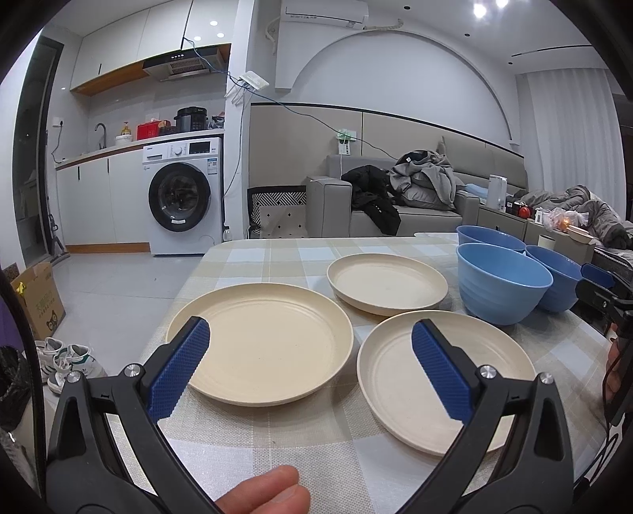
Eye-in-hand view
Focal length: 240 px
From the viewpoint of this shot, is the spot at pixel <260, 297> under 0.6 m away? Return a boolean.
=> True
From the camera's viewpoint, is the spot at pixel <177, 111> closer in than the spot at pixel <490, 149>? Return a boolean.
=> True
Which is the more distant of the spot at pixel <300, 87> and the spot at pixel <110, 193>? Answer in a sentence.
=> Of the pair the spot at pixel <300, 87> and the spot at pixel <110, 193>, the one farther out is the spot at pixel <300, 87>.
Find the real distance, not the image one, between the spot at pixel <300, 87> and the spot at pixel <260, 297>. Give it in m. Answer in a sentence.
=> distance from the spot at pixel <300, 87> to the spot at pixel <260, 297> is roughly 2.48 m
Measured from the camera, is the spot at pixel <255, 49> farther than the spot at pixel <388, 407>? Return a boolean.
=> True
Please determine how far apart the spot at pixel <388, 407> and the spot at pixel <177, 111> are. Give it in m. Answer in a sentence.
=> The direct distance between the spot at pixel <388, 407> and the spot at pixel <177, 111> works out to 2.58 m.
